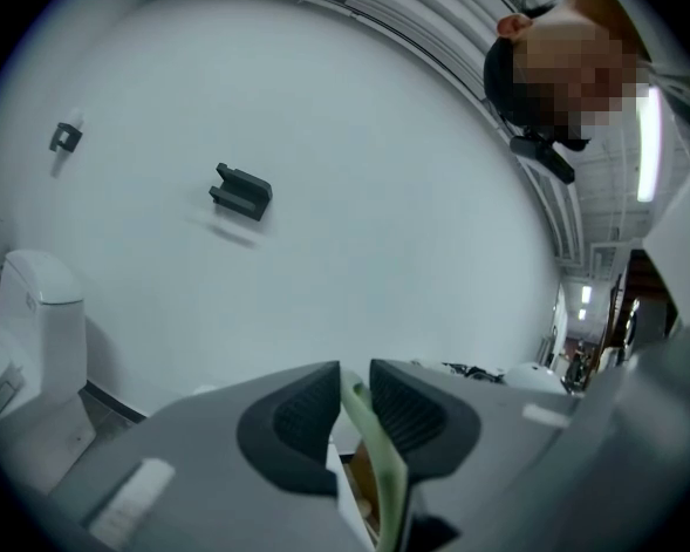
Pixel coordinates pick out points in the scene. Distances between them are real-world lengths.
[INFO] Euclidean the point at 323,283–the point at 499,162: 69 inches.
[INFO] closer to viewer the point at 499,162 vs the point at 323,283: The point at 323,283.
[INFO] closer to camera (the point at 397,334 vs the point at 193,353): The point at 193,353.
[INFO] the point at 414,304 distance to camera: 30 inches.
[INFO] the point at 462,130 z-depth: 34 inches.
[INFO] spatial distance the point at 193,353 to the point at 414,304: 36 inches.
